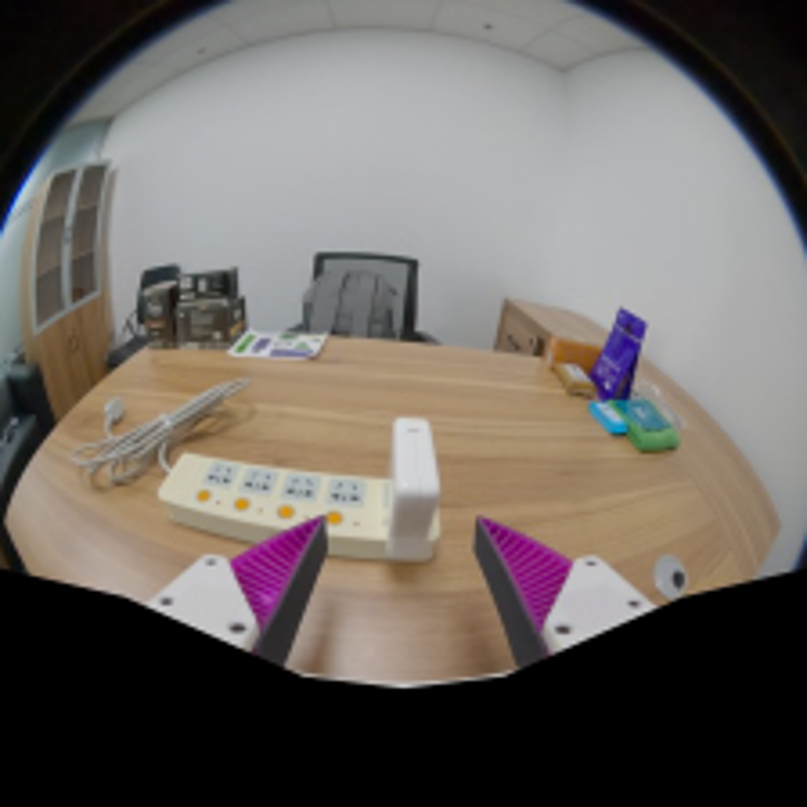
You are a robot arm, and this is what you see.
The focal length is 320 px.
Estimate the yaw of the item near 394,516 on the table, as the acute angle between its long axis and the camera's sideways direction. 3 degrees
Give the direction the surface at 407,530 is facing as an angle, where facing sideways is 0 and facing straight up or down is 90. 3 degrees
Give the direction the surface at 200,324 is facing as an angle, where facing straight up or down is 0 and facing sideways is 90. 86 degrees
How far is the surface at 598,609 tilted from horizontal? 32 degrees
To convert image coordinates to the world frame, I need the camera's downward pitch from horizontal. 31 degrees
